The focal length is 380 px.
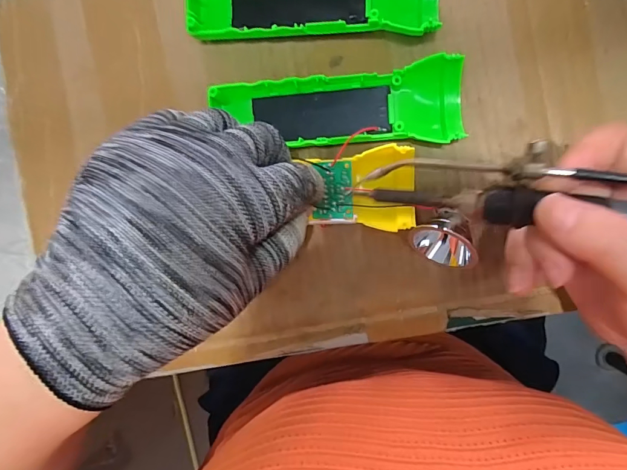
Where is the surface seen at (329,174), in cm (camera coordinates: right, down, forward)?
(1.0, -3.7, 23.6)

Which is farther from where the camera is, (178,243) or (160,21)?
(160,21)

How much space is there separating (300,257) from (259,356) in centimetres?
7.7

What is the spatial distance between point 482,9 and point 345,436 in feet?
0.906

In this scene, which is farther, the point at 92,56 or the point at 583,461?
the point at 92,56

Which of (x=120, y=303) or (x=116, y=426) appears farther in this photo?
(x=116, y=426)

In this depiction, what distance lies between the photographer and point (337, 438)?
0.632 feet

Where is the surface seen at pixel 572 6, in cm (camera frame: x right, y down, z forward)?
(17.2, -15.2, 23.6)

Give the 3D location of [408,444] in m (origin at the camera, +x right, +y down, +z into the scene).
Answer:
(0.048, 0.106, 0.188)

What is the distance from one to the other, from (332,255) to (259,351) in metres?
0.086

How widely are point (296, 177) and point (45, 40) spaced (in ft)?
0.775

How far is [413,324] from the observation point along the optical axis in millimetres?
259

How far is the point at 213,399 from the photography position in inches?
16.64

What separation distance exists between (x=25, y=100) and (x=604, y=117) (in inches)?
15.56

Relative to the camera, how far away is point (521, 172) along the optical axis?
0.549ft

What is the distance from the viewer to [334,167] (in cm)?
23.5

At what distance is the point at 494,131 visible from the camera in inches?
9.57

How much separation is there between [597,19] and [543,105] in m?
0.066

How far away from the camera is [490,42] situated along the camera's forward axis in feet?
0.802

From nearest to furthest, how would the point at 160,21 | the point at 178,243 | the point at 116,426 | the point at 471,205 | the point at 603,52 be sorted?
the point at 178,243
the point at 471,205
the point at 603,52
the point at 160,21
the point at 116,426

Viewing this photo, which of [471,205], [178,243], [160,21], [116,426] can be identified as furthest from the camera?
[116,426]

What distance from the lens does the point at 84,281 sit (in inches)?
6.05

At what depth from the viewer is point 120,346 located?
0.508 feet
